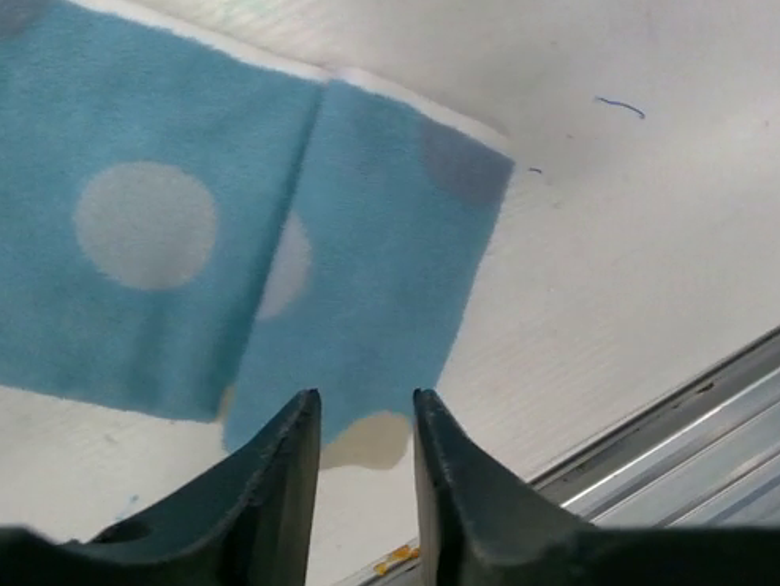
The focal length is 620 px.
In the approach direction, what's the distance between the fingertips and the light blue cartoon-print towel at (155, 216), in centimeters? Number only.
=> 8.8
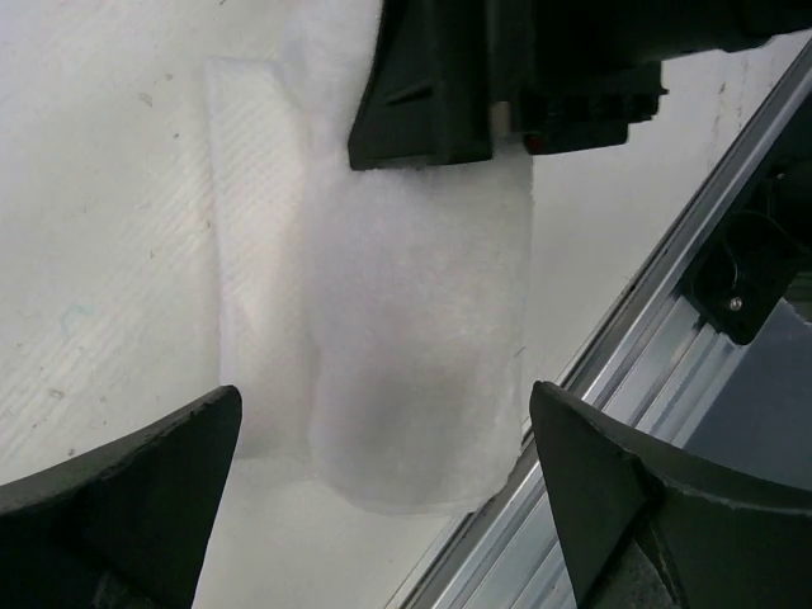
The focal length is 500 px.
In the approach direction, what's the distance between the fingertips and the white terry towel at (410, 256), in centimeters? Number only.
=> 5.5
